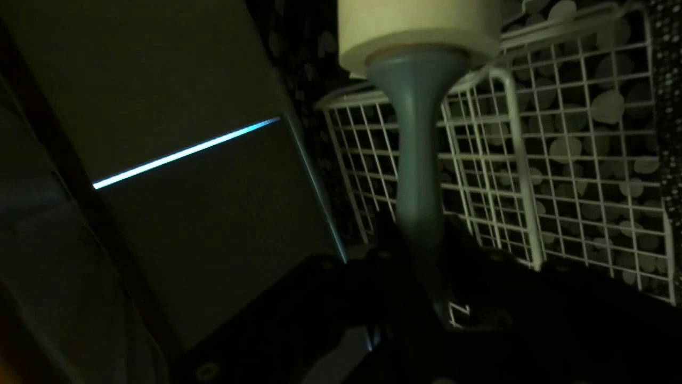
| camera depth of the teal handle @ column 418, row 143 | 0.14 metres |
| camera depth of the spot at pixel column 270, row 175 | 1.32 metres |
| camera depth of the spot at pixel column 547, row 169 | 0.52 metres |
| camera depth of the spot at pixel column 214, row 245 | 1.21 metres |
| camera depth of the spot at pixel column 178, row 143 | 1.16 metres |
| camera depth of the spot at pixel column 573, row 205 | 0.51 metres |
